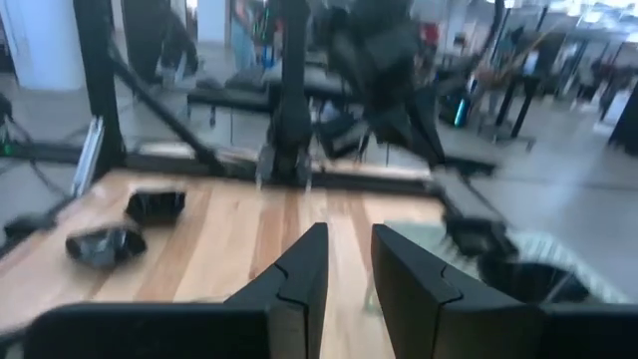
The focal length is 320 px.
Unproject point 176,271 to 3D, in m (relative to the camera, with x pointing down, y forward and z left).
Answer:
(0.123, 0.446, 0.197)

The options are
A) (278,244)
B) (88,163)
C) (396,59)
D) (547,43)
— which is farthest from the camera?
(547,43)

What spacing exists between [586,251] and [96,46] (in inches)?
113.90

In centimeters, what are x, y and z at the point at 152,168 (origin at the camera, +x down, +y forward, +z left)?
(-3.3, 68.9, 35.7)

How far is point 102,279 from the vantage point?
1.363ft

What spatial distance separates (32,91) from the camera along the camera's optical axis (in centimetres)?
351.8

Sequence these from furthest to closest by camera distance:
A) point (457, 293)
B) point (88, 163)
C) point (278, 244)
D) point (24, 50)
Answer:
point (24, 50) > point (88, 163) > point (278, 244) > point (457, 293)

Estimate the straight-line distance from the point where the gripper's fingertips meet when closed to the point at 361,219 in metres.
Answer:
0.536

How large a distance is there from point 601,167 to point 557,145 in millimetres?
705

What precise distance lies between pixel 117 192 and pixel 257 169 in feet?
0.898

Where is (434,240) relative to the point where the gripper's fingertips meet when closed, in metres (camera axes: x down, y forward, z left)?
(0.044, 0.244, -0.116)

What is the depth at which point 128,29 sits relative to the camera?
123.99 inches

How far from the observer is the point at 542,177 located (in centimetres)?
344.1

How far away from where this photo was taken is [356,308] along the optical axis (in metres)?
0.430

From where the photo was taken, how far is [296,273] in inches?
2.74

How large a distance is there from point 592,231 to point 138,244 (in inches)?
124.61

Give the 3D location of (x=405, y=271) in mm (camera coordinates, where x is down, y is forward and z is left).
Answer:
(20, 74, -20)

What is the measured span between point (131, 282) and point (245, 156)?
0.421 meters

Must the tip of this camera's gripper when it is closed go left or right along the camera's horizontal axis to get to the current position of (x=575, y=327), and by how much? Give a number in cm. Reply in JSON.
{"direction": "right", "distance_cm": 1.8}

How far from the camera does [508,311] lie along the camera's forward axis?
0.041 metres

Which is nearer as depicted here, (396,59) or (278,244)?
(396,59)

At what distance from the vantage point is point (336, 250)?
1.765 feet

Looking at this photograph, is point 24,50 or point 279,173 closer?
point 279,173

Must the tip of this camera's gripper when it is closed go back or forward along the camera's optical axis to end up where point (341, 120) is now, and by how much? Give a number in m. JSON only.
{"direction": "forward", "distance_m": 0.231}

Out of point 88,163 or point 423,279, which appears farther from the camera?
point 88,163

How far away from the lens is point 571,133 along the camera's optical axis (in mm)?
4909

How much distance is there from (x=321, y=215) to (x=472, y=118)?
4.862m
